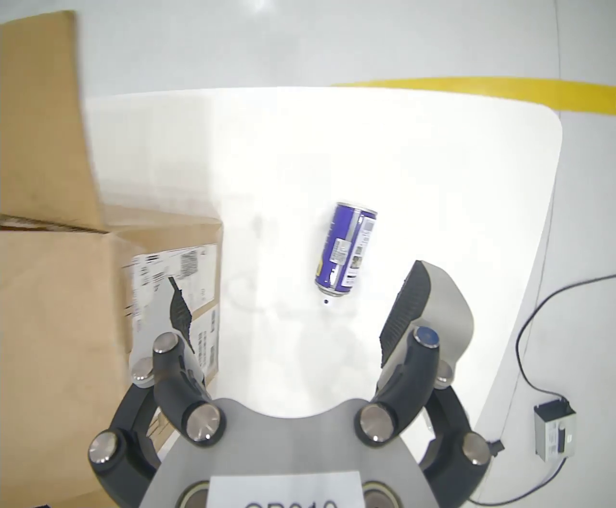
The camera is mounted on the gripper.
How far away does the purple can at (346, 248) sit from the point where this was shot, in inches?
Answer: approximately 9.5 in
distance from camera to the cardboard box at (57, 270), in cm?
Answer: approximately 16.0 cm
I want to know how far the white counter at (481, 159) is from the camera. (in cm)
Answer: approximately 24.4 cm
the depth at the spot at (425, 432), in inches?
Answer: approximately 12.4 in
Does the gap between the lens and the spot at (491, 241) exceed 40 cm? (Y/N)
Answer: N
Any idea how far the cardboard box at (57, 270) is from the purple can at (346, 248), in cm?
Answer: approximately 23.8 cm
